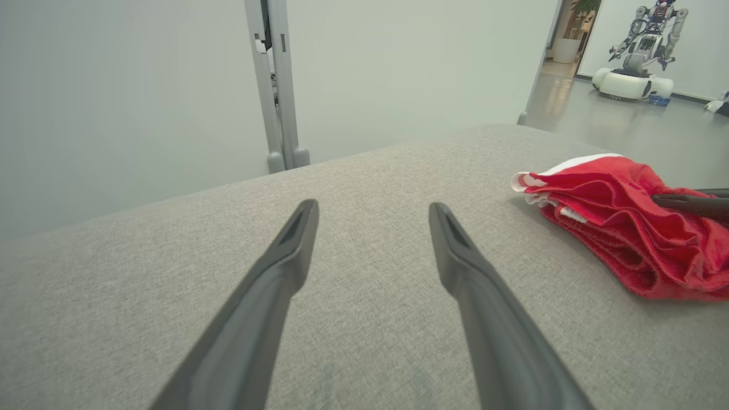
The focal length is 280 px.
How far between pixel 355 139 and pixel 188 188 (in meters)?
0.444

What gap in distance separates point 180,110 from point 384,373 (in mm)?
614

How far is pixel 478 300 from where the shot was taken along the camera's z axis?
0.073 meters

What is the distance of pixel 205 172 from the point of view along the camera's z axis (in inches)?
24.83

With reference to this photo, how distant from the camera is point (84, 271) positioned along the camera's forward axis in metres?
0.197

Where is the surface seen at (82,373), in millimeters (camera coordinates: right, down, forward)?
(-148, 93, 137)

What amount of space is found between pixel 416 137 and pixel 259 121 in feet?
1.702

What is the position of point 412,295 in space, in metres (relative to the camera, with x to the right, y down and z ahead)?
(0.033, 0.067, 0.187)

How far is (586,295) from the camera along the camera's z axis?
193mm

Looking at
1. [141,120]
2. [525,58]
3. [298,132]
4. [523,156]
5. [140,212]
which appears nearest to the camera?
[140,212]

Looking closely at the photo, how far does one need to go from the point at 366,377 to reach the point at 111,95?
0.625 metres

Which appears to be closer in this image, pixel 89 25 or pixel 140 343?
pixel 140 343

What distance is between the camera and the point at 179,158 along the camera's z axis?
58.7cm

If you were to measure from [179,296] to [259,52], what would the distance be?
55.6 cm

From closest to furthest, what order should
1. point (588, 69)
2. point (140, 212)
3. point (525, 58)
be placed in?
point (140, 212)
point (525, 58)
point (588, 69)

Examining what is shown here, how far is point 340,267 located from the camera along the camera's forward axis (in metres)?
0.205

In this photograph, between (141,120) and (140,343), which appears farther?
(141,120)

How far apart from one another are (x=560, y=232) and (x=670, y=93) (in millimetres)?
3701

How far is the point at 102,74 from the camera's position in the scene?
45.8 cm

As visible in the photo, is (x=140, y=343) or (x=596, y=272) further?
(x=596, y=272)

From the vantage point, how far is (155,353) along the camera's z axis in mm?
148

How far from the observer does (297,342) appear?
0.515ft

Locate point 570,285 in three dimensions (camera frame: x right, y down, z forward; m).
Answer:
(0.152, 0.066, 0.201)
